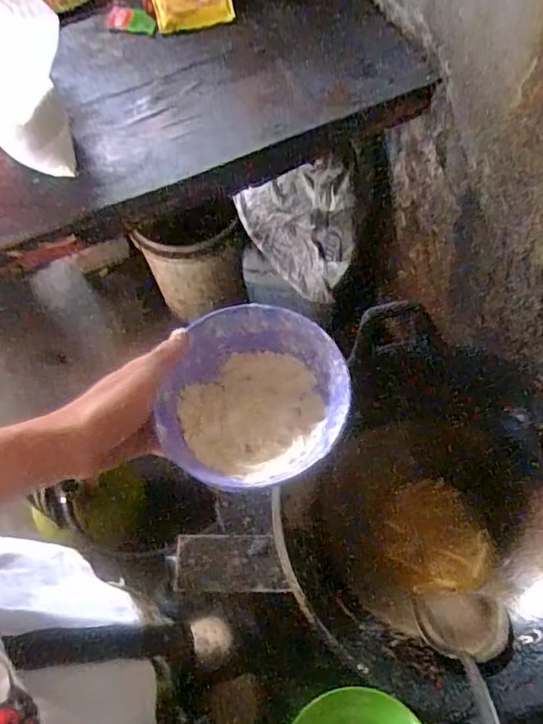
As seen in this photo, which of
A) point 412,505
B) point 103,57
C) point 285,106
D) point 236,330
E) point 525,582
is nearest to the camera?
point 236,330

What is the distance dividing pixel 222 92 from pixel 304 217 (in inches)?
15.33

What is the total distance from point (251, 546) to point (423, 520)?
0.853 feet

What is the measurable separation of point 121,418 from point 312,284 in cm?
113.0

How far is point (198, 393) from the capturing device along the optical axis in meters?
0.451

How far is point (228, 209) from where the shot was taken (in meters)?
1.411

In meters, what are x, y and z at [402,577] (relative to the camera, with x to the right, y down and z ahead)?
(0.178, 0.292, 0.721)

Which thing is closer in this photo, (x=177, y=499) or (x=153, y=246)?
(x=177, y=499)

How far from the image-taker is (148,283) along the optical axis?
1898mm

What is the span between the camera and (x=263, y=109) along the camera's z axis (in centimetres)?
104.5

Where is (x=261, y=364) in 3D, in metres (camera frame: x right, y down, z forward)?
(-0.008, 0.003, 0.467)

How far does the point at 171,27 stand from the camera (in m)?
1.171

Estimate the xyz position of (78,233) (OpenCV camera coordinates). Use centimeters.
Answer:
(-32.2, -20.9, 95.9)

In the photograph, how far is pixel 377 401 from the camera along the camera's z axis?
789mm

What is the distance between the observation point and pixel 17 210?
3.092 ft

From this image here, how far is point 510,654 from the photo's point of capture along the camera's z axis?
2.043ft

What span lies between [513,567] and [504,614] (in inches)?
2.84

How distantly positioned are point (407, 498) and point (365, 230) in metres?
0.747

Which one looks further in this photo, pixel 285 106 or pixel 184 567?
pixel 285 106

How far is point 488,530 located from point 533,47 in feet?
2.295

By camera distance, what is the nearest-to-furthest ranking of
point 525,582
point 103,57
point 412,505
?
point 525,582, point 412,505, point 103,57

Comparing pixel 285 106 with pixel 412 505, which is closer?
pixel 412 505

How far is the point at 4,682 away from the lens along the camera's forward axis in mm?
263
